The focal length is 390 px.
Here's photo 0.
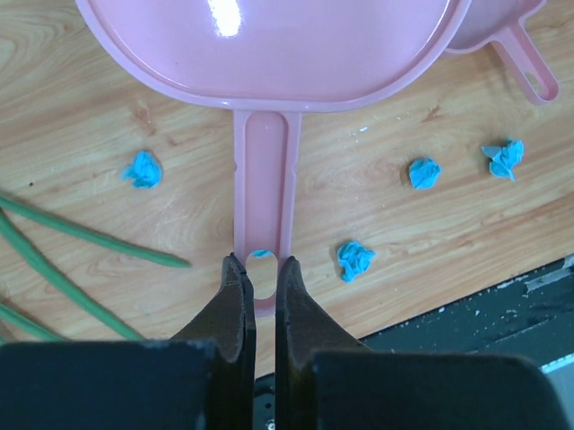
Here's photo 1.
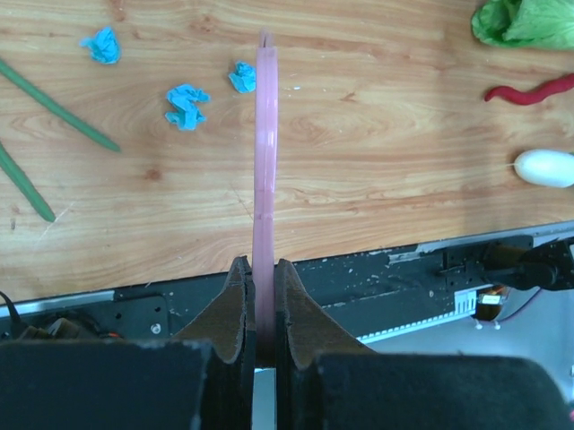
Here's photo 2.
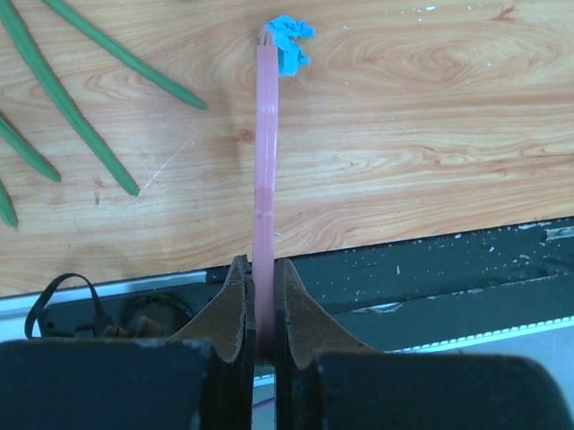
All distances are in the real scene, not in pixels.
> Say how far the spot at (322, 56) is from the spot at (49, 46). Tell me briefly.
I'd say 21.9 cm.
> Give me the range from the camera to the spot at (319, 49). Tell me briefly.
About 33.5 cm.
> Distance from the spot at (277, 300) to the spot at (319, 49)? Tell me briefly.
My estimate is 28.8 cm.
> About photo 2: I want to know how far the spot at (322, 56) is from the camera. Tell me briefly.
It's about 33.7 cm away.
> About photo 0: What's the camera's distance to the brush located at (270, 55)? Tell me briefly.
11.2 cm or so.
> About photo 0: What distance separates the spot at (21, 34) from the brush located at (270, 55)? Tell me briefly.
Roughly 32.3 cm.
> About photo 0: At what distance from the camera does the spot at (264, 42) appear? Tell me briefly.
That's 11.0 cm.
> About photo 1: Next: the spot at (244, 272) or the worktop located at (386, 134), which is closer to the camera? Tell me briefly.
The spot at (244, 272) is closest.
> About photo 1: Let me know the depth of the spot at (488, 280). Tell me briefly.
62.1 cm, roughly.
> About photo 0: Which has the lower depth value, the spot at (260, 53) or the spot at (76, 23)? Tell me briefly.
It's the spot at (260, 53).
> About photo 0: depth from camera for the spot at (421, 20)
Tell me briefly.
About 11.2 cm from the camera.
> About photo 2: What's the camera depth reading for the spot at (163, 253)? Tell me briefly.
Somewhere near 34.4 cm.
